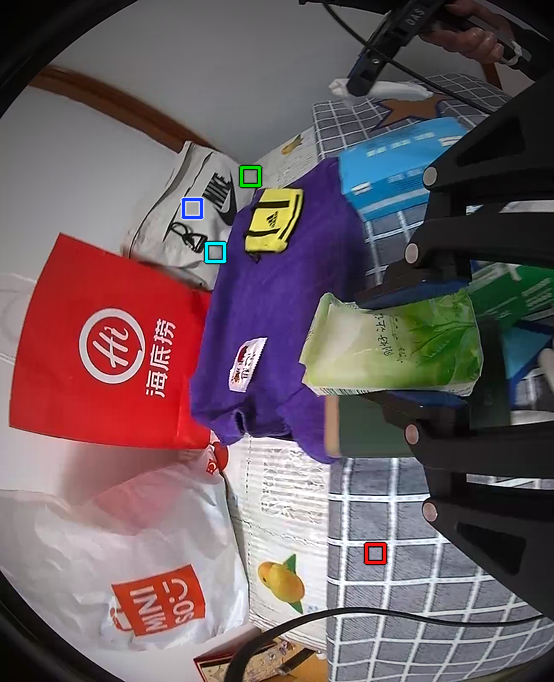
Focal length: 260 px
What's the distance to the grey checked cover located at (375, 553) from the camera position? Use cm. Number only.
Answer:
15.7
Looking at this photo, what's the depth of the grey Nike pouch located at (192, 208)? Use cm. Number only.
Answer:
35.4
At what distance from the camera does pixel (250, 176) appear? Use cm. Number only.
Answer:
46.6
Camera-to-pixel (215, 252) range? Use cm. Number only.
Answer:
37.5
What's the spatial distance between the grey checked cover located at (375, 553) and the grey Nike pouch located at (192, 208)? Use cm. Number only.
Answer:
49.4
